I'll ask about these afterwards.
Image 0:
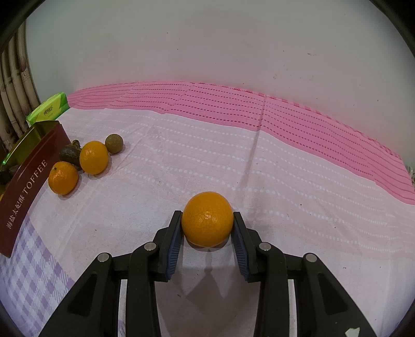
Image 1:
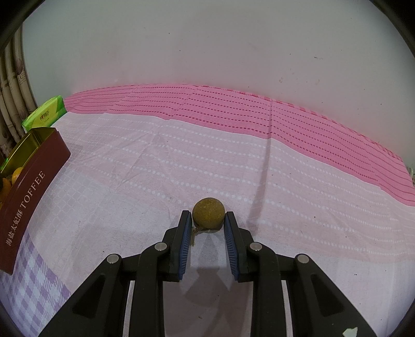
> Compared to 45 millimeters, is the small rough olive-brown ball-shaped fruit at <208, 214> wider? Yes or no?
no
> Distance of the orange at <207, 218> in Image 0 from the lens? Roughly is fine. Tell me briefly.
That's 96 millimeters.
